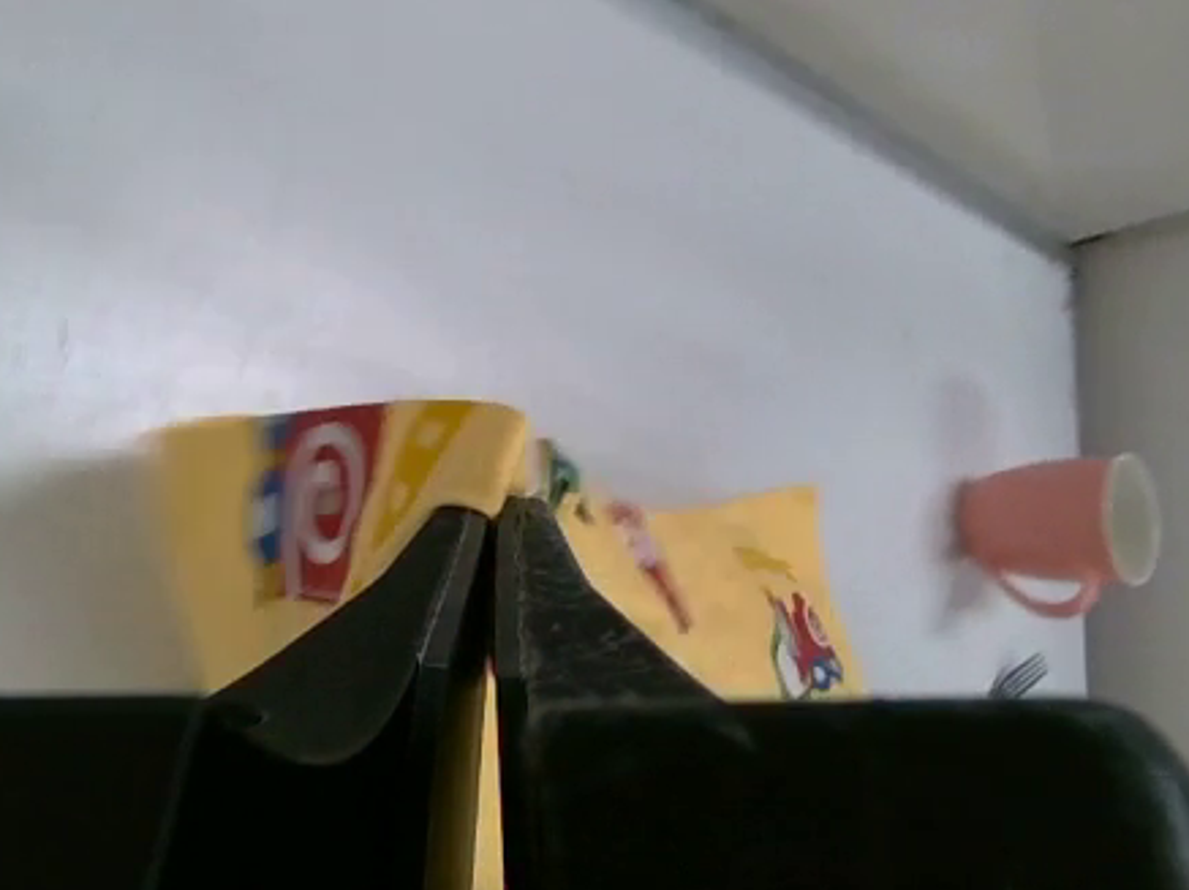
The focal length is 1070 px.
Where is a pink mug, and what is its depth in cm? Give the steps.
Pixel: (1078, 518)
Edges: (973, 556), (1160, 518)
Span in the image = sqrt((1160 - 973)**2 + (556 - 518)**2) = 191 px
Actual span ~ 12.1 cm
Depth = focal length * actual span / span in the image = 1070 * 12.1 / 191 = 67.8 cm
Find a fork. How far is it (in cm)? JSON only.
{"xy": [1024, 676], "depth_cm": 76.2}
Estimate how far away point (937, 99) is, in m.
0.72
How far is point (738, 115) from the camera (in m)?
0.62
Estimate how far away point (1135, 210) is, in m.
0.88
